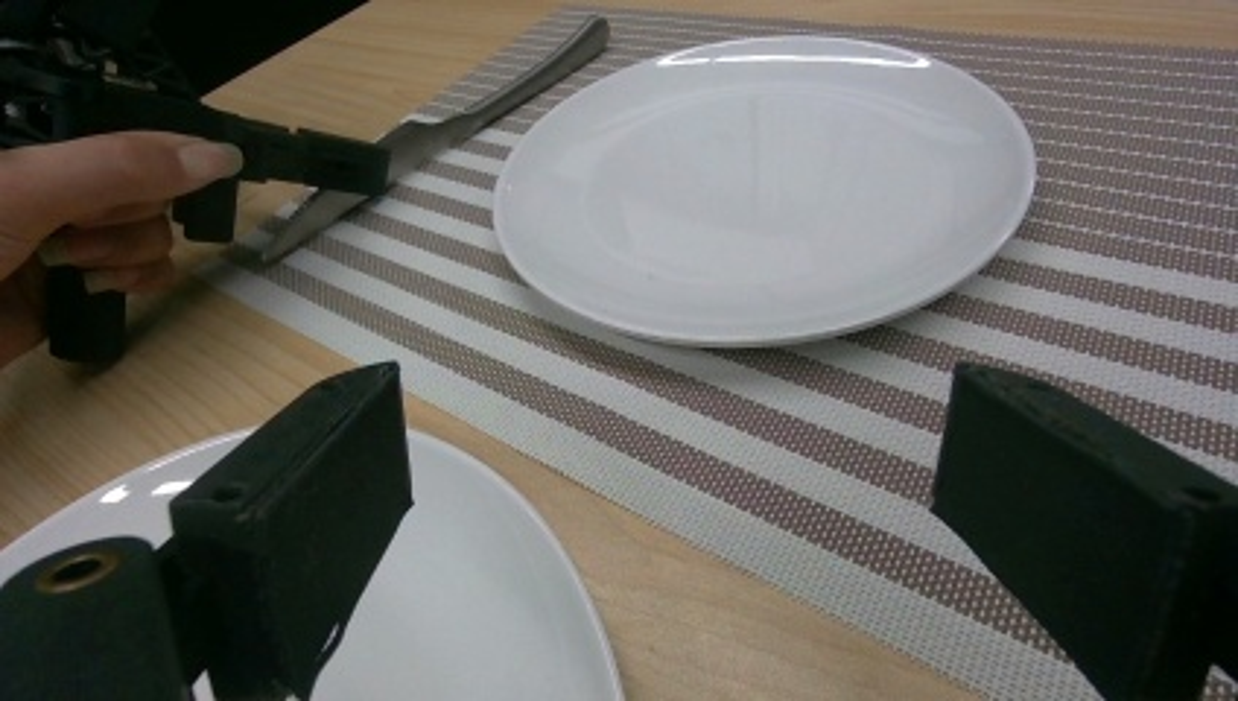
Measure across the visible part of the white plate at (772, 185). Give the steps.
True span ≈ 19.4 cm
Edge pixels: (493, 208), (1036, 174)
Span in the image = sqrt((1036 - 493)^2 + (208 - 174)^2) = 544 px
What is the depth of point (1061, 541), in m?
0.07
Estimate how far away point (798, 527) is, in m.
0.17
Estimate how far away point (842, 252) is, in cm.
22.2
